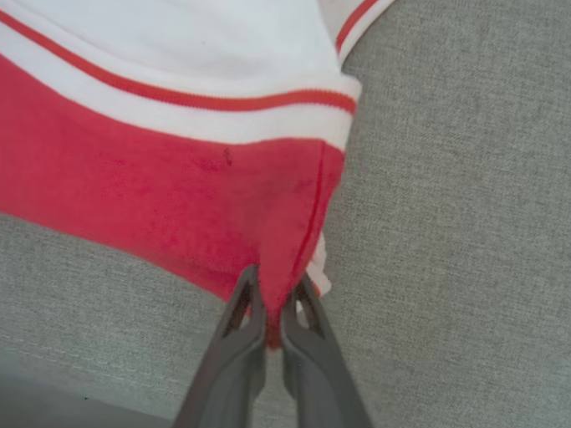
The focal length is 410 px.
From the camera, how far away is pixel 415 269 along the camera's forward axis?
151 millimetres

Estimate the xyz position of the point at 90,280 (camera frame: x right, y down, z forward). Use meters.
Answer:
(-0.078, 0.027, 0.164)

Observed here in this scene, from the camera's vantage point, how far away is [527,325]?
0.147 metres

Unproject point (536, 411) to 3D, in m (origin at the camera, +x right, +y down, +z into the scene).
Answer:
(0.093, 0.073, 0.147)

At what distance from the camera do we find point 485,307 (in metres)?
0.149

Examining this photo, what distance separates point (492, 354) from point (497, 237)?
0.141 feet

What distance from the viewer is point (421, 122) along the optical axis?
0.154 metres

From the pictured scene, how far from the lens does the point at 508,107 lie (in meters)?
0.153

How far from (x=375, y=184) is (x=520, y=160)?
54 mm

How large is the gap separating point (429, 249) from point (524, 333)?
0.152 feet

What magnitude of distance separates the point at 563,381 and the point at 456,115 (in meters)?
0.106

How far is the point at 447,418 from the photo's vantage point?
0.487 feet

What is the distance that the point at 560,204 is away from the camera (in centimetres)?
14.9

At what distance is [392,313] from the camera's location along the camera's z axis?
151 mm

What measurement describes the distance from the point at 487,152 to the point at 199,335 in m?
0.130

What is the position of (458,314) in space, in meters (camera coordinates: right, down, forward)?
(0.064, 0.037, 0.149)

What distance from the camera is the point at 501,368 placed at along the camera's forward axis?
0.148 meters
